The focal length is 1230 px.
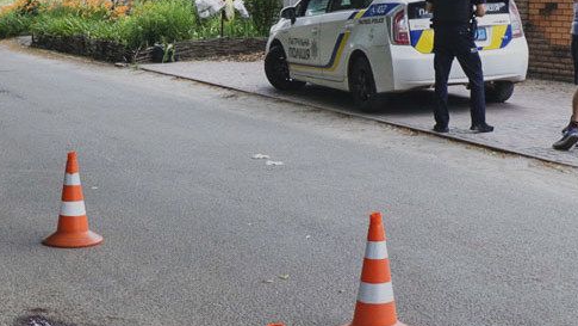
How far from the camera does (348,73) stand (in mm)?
15828

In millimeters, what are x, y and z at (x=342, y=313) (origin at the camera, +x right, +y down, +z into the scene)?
(285, 801, 6562)

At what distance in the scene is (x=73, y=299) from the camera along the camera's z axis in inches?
269

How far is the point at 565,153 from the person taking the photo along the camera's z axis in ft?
39.1

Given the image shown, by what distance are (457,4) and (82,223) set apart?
6329mm

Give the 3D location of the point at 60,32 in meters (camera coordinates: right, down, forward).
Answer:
(-5.42, -3.08, 29.02)

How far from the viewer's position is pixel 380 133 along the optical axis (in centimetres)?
1376

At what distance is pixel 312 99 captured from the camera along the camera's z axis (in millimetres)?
17002

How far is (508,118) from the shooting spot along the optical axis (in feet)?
47.7

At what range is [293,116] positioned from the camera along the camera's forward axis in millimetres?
15404

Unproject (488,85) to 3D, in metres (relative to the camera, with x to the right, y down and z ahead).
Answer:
(2.44, -0.94, 15.58)

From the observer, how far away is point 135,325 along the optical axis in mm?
6325

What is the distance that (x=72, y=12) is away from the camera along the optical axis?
31587 mm
